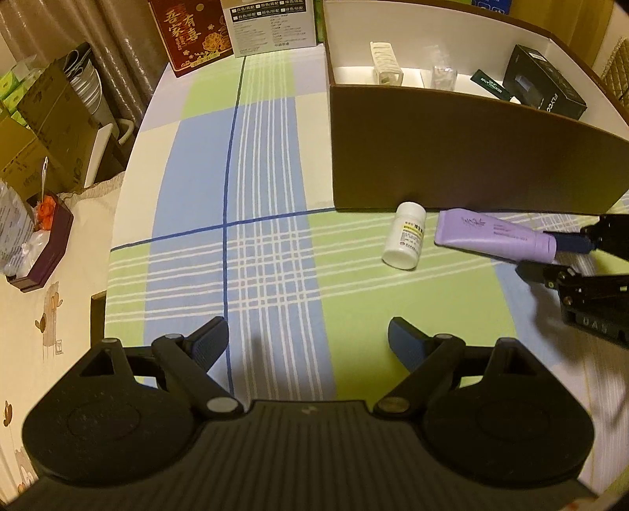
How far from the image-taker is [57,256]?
0.576 m

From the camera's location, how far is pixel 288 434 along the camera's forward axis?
5.2cm

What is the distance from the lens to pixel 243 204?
25.5 centimetres

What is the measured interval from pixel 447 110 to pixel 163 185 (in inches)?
10.54

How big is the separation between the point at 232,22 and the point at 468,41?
33.6 centimetres

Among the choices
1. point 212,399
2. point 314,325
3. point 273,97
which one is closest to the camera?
point 212,399

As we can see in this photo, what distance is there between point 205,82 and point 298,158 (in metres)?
0.228

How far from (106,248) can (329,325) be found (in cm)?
62.8

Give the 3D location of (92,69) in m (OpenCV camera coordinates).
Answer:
(-0.934, -0.780, 0.818)

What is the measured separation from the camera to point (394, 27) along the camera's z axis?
11.01 inches

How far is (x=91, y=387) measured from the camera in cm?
5.4

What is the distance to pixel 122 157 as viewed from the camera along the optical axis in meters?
1.075

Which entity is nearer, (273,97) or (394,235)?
(394,235)

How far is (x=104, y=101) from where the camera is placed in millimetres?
1006

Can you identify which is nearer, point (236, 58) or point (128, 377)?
point (128, 377)

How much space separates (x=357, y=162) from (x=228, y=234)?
123 mm

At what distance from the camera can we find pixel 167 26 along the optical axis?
291 mm

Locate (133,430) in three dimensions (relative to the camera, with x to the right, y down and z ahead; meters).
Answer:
(-0.037, 0.038, 0.045)

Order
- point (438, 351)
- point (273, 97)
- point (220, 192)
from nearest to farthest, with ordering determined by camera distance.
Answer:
point (438, 351), point (220, 192), point (273, 97)

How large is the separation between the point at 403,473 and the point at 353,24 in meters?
0.406

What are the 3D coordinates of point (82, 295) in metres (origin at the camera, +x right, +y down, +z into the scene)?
(-0.529, 0.107, 0.530)

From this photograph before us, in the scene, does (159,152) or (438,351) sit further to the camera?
(159,152)

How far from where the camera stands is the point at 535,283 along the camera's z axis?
0.645 feet
